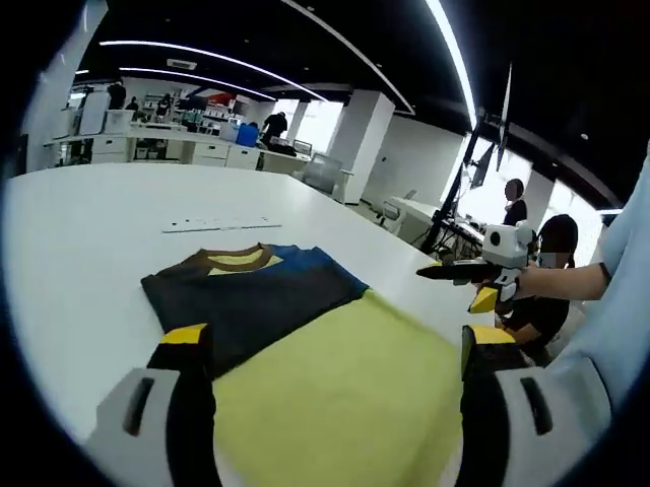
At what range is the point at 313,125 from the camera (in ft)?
17.994

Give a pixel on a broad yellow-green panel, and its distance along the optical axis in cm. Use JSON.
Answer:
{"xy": [335, 386], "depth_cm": 18.7}

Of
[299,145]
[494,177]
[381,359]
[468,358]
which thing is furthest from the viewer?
[299,145]

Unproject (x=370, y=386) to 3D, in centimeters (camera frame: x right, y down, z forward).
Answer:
(3.9, 16.9, 19.8)

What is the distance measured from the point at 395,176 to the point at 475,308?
16.809 ft

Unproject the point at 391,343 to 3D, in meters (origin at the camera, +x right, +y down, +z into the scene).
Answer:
(0.081, 0.153, 0.274)

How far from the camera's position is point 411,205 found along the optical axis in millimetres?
2217

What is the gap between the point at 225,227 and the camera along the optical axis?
1.329ft

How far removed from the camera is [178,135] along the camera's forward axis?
68.15 inches

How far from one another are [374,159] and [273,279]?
15.644 ft

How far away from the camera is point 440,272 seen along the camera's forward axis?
13.07 inches

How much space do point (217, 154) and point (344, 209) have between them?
1.768m

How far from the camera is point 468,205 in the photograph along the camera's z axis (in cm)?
369.1

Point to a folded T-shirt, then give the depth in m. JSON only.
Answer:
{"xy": [254, 299], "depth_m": 0.258}

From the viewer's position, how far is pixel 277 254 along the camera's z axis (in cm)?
38.0

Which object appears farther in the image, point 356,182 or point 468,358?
point 356,182

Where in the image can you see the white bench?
[81,244]

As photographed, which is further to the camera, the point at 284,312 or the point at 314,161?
the point at 314,161

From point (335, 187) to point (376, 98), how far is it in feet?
8.232

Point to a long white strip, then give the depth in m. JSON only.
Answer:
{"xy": [220, 223], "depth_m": 0.411}

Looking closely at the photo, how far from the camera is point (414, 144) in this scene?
4547 millimetres
